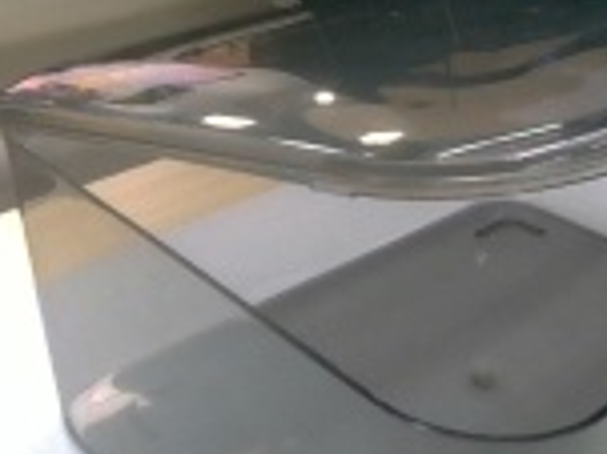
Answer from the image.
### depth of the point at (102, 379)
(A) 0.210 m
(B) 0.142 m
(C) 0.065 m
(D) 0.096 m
(A)

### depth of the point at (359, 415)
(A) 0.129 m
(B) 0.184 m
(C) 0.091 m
(A)

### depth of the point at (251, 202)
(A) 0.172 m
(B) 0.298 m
(B)

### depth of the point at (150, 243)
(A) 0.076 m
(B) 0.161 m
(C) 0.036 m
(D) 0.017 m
(B)

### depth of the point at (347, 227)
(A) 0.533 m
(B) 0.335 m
(B)

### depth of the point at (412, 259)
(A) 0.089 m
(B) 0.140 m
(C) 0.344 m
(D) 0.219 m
(C)

